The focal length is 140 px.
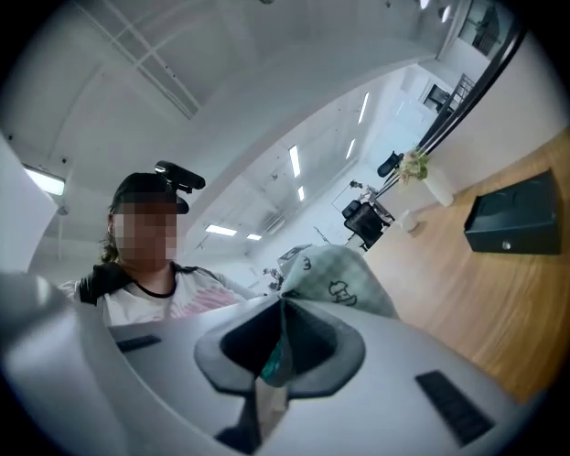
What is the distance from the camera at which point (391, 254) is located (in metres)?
0.62

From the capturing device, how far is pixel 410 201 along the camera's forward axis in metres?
0.71

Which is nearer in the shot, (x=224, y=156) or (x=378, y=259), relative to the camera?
(x=378, y=259)

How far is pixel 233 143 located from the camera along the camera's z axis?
4.141 ft

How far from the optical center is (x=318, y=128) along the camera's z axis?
334.9 centimetres

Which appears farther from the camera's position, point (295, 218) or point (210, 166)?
point (295, 218)

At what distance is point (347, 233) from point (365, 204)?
3.82 m

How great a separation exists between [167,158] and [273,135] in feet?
4.95

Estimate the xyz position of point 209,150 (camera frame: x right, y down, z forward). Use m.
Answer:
(-0.848, -0.876, 1.315)

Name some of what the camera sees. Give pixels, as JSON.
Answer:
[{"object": "pouch", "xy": [343, 278]}]

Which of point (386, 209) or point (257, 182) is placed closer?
point (386, 209)

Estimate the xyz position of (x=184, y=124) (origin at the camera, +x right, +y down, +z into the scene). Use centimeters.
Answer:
(-146.0, -150.9, 142.7)

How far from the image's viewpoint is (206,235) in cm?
372.8

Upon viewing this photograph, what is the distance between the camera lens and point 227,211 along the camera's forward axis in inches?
145.12

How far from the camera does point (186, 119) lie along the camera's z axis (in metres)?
1.40

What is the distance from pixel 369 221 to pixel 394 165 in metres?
0.89

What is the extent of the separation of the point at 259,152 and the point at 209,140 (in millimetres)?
660

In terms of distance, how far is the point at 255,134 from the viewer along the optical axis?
1226mm
